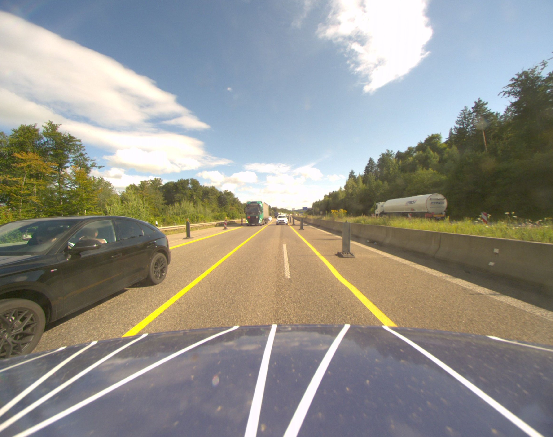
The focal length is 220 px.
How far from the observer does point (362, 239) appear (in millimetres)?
13129

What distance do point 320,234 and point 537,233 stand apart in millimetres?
12470

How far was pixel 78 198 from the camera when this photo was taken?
43.5 metres

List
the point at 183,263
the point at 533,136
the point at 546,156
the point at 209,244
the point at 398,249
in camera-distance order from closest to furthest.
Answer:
the point at 183,263, the point at 398,249, the point at 209,244, the point at 546,156, the point at 533,136

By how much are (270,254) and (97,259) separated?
6.38 metres

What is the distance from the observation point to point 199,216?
56.4 meters

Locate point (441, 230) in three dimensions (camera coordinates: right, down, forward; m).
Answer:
(5.65, 0.40, 7.39)

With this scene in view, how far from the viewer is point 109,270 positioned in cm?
366

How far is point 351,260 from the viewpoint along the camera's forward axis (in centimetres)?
733

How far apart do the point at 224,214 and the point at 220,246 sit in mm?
55925

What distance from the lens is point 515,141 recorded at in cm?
4991

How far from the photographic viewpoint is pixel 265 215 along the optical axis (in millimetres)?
35767

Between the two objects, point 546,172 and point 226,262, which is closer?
point 226,262

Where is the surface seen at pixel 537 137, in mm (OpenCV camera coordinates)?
(55264, -17243, 45922)

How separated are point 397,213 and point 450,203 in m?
8.67

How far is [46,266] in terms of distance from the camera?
2.81 meters

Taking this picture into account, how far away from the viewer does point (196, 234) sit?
20173 millimetres

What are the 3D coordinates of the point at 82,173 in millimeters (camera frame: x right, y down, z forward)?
(-40320, -9319, 44348)

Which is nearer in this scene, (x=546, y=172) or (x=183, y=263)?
(x=183, y=263)

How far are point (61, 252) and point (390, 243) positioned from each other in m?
10.7

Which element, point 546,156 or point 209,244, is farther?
point 546,156

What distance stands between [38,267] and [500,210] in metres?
38.9

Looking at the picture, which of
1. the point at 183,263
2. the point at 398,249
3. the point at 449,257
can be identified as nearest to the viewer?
the point at 449,257
